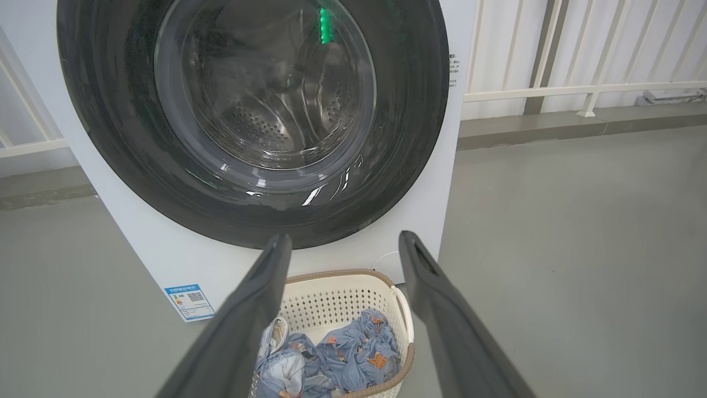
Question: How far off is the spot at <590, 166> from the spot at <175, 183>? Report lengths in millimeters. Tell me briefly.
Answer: Looks like 1435 mm.

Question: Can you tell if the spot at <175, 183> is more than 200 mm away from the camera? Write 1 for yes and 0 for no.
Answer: 1

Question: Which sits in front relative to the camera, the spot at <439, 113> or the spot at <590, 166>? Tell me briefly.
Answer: The spot at <439, 113>, it seems.

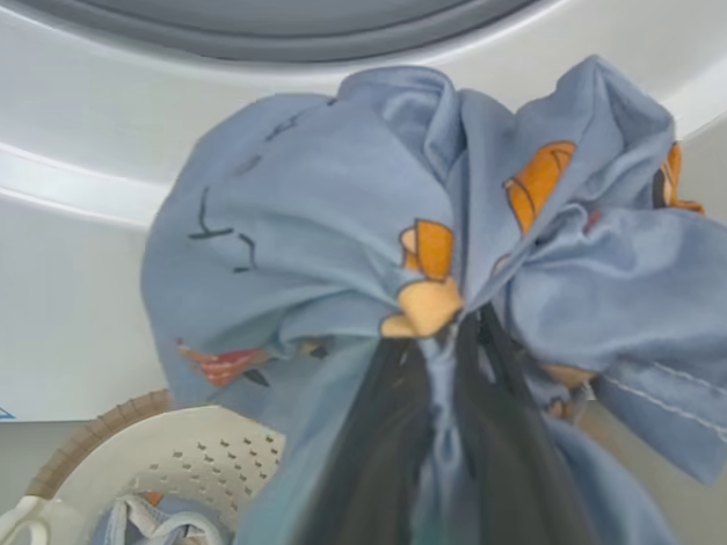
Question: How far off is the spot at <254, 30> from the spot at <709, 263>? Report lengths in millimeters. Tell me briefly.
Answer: Looks like 170 mm.

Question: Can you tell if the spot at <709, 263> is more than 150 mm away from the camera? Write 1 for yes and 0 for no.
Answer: 0

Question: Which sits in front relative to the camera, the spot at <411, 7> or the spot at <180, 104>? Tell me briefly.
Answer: The spot at <411, 7>, it seems.

